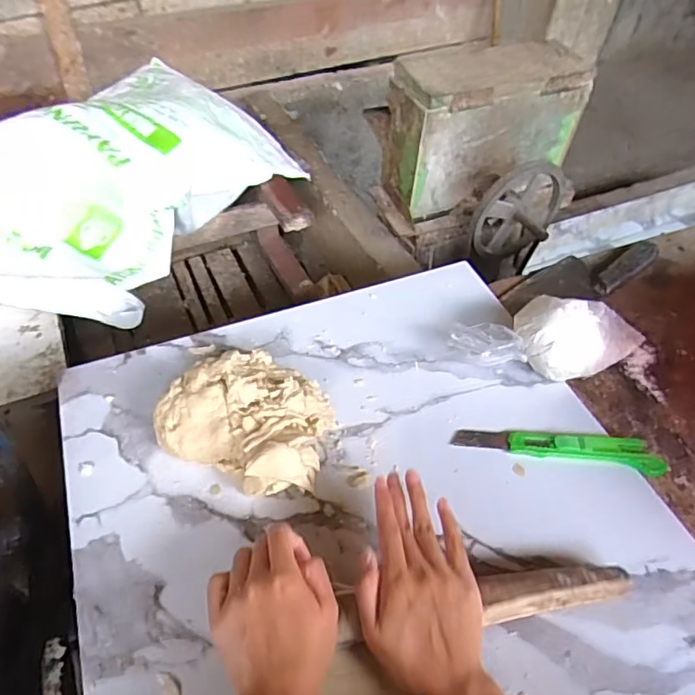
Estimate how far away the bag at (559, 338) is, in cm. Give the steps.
Opposite edges: (456, 327), (638, 348)
Physical span ≈ 19.4 cm
Apparent span = √((638 - 456)² + (348 - 327)²) = 183 px
Focal length ≈ 540 px
Distance = focal length × physical span / apparent span = 540 × 19.4 / 183 = 57.2 cm
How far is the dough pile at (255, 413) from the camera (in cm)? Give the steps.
Opposite edges: (169, 385), (321, 463)
Physical span ≈ 15.9 cm
Apparent span = √((321 - 169)² + (463 - 385)²) = 171 px
Distance = focal length × physical span / apparent span = 540 × 15.9 / 171 = 50.2 cm
